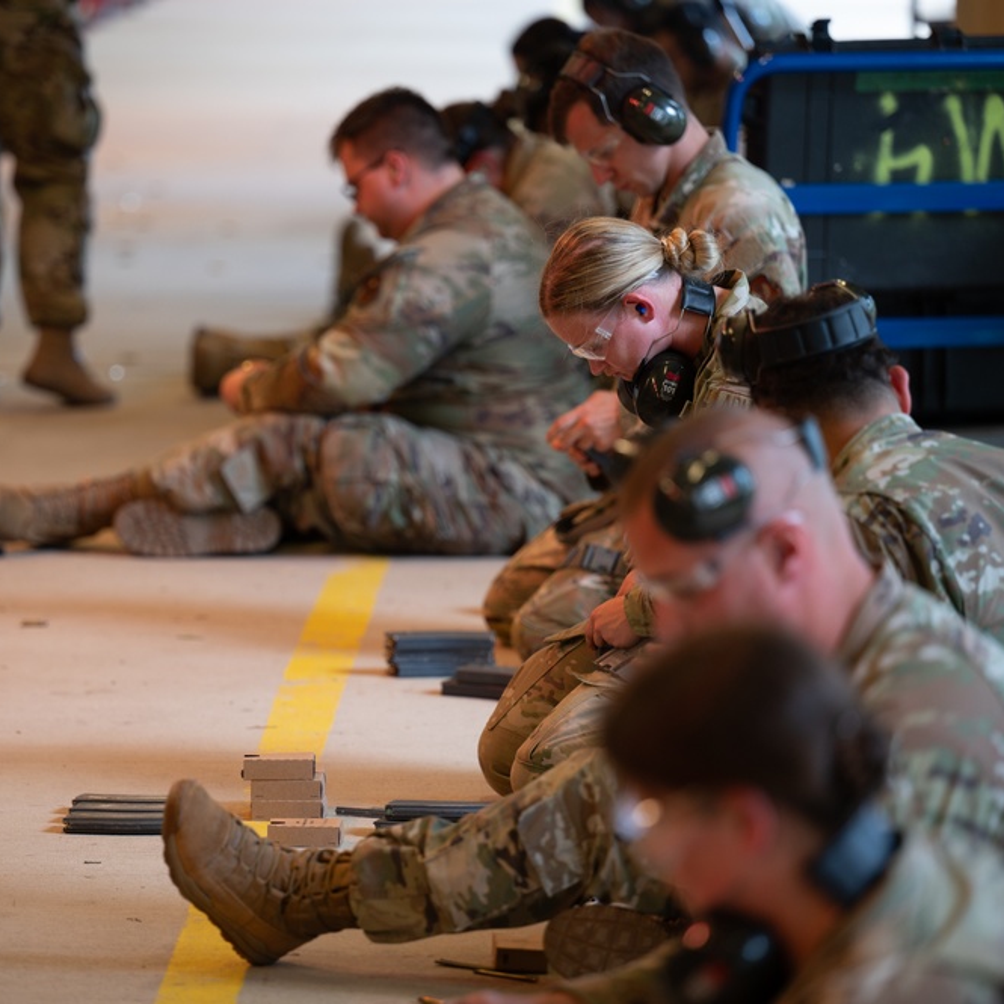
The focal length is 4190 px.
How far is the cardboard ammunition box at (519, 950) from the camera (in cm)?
732.4
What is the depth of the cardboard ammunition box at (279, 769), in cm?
895.3
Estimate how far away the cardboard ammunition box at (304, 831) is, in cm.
834.4
